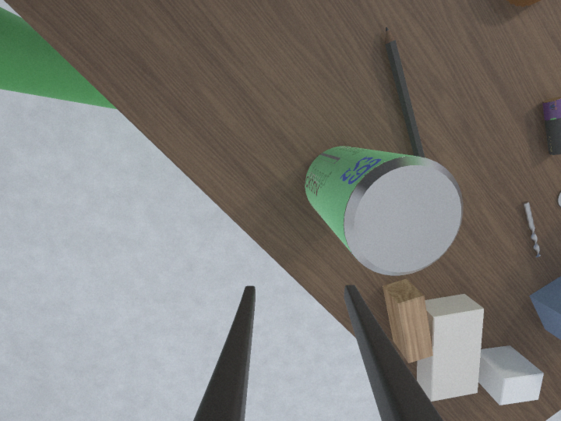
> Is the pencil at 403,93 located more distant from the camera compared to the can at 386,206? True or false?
true
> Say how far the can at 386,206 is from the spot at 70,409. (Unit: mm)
about 1786 mm
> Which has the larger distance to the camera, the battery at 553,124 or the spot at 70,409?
the spot at 70,409
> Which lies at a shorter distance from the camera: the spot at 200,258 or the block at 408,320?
the block at 408,320
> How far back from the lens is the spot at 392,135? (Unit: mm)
about 264 mm
